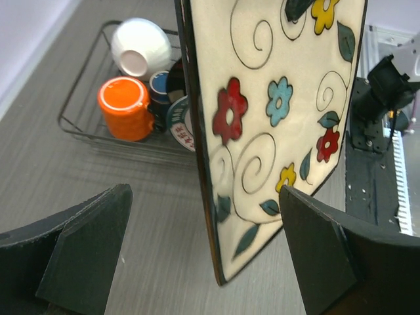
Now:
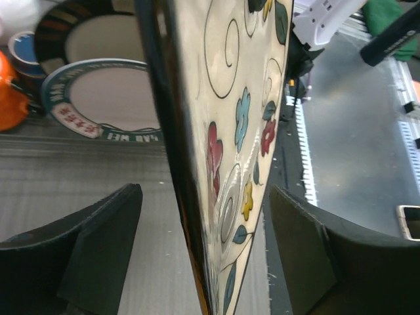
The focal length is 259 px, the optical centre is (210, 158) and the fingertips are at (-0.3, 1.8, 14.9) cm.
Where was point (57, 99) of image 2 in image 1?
[176, 120]
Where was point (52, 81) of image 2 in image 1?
[176, 106]
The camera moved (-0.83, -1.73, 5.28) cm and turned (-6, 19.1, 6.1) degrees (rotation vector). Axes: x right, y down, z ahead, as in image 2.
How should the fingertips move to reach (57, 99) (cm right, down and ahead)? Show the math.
Match in image 1: (176, 120)
Lens distortion: small, but there's too little parallax to triangulate reliably
Estimated depth ≈ 30.6 cm
Right of the camera ≈ -18.4 cm
Down from the camera ≈ -7.1 cm
From the fingertips = (right, down, depth) − fingertips = (-18.4, -7.1, 30.6) − (-0.3, 1.8, 14.9) = (-18.1, -8.9, 15.7) cm
Between the fingers? no
